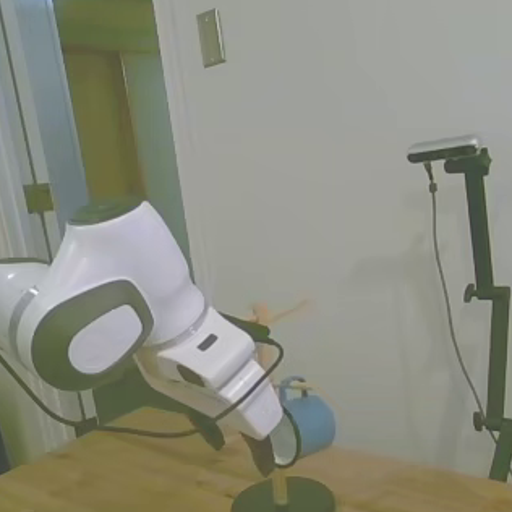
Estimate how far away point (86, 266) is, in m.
0.534
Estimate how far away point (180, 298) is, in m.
0.591
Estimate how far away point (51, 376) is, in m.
0.528
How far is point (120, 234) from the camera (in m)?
0.537
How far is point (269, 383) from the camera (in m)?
0.612
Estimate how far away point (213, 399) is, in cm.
64.4
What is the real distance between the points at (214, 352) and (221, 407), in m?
0.076
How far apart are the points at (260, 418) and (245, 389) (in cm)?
3.5
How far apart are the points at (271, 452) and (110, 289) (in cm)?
27.8
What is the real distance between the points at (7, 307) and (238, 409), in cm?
22.8
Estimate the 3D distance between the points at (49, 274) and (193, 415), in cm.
27.5
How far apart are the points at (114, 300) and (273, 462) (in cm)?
28.7
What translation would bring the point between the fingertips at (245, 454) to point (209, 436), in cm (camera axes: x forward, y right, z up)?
1.0, -4.3, 1.9
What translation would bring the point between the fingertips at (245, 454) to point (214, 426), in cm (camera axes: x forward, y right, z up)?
1.2, -3.7, 3.1
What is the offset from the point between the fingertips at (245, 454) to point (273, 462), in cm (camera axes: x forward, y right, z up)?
-3.9, 3.1, -0.2
